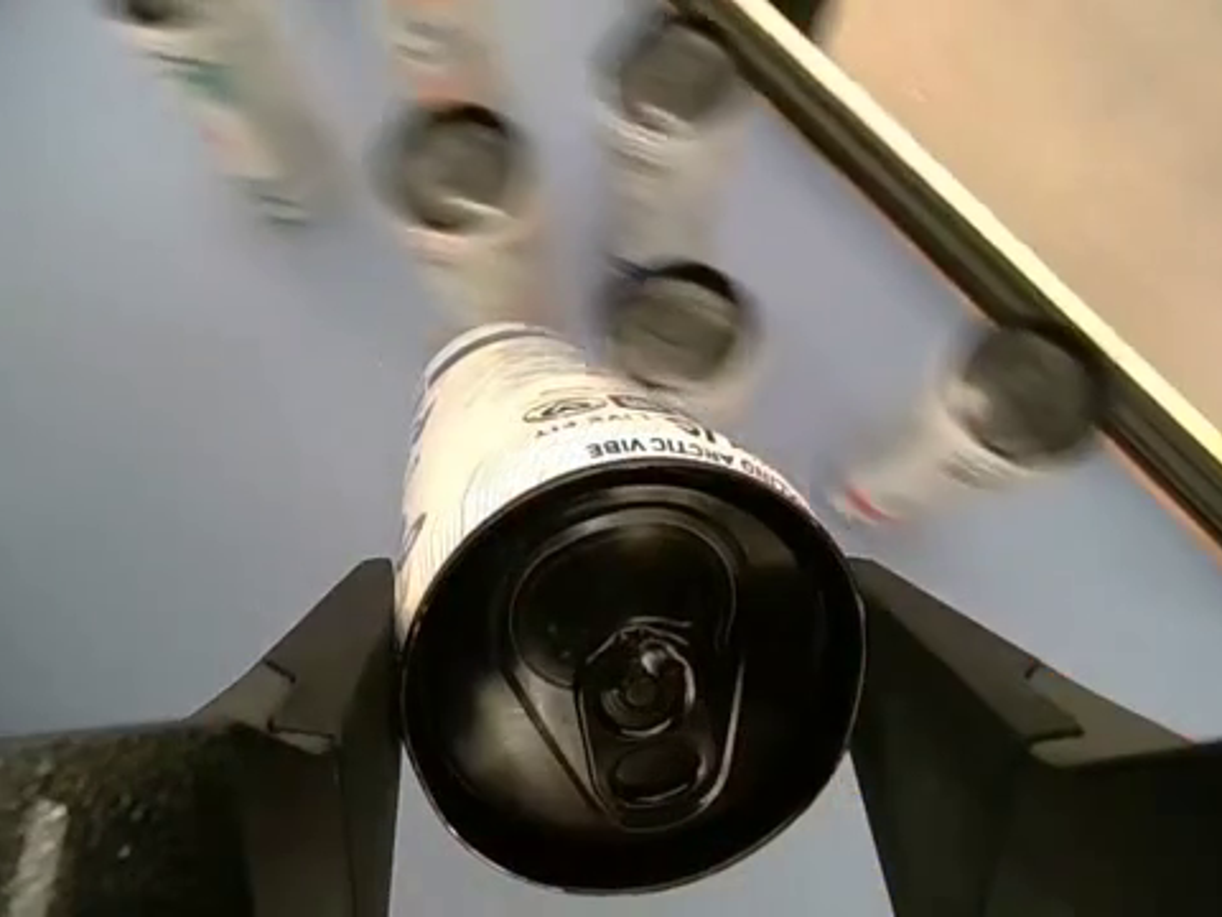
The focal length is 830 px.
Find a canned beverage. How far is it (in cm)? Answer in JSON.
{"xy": [673, 105], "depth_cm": 29.9}
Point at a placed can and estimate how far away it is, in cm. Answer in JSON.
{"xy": [1011, 411], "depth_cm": 27.5}
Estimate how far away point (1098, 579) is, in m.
0.406
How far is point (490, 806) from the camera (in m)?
0.090
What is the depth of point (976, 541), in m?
0.413
